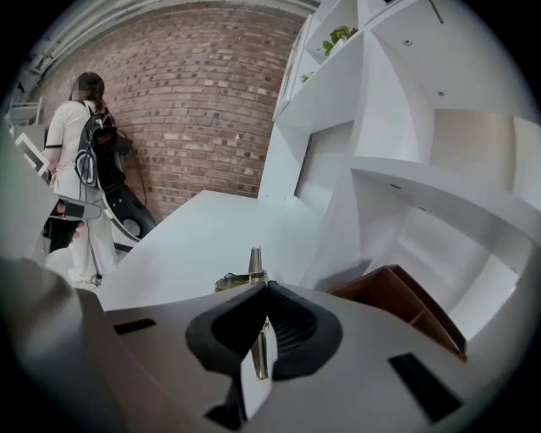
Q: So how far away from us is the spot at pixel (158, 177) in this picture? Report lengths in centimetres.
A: 74.8 centimetres
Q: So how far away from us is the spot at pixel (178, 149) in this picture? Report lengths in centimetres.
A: 70.7 centimetres
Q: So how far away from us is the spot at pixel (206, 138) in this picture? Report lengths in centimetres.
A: 72.0 centimetres
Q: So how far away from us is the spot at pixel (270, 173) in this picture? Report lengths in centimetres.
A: 77.1 centimetres
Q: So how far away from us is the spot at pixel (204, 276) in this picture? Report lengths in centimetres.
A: 22.8 centimetres
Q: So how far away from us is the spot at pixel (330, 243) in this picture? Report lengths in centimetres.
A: 16.5 centimetres
